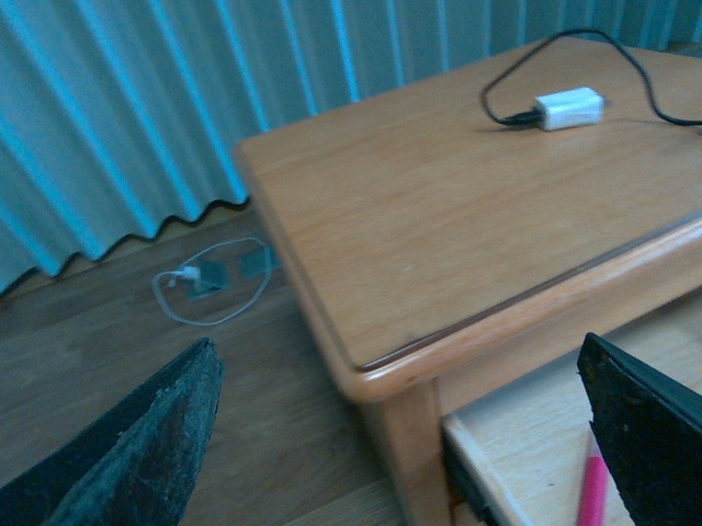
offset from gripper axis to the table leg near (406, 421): 2.7 cm to the right and 16.5 cm down
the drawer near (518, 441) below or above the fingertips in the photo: below
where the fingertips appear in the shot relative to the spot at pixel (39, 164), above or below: below
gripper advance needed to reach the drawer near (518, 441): 18.3 cm
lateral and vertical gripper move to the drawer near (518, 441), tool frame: 14.1 cm to the right and 26.4 cm down
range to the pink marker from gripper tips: 34.3 cm
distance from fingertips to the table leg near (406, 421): 20.6 cm
